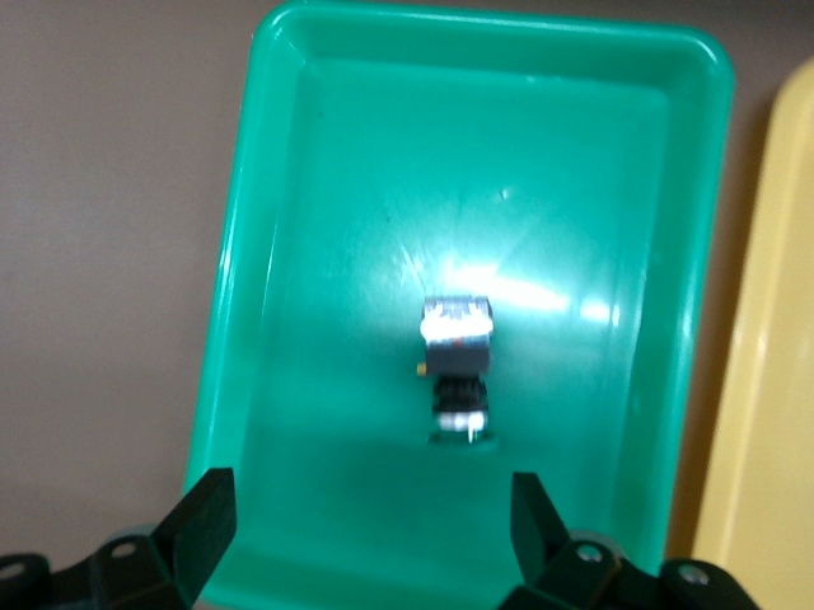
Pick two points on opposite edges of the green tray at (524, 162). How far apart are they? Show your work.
Actual size ≈ 24.9 cm
Opposite edges: (217, 282), (692, 351)
Apparent size = √((692 − 217)² + (351 − 282)²) = 480 px
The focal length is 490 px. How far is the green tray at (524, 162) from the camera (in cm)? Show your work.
Depth = focal length × actual size / apparent size = 490 × 24.9 / 480 = 25.4 cm
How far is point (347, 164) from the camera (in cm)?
28.6
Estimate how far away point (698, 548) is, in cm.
23.4
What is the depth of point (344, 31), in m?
0.270
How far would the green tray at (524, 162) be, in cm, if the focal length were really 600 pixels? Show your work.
Depth = focal length × actual size / apparent size = 600 × 24.9 / 480 = 31.1 cm
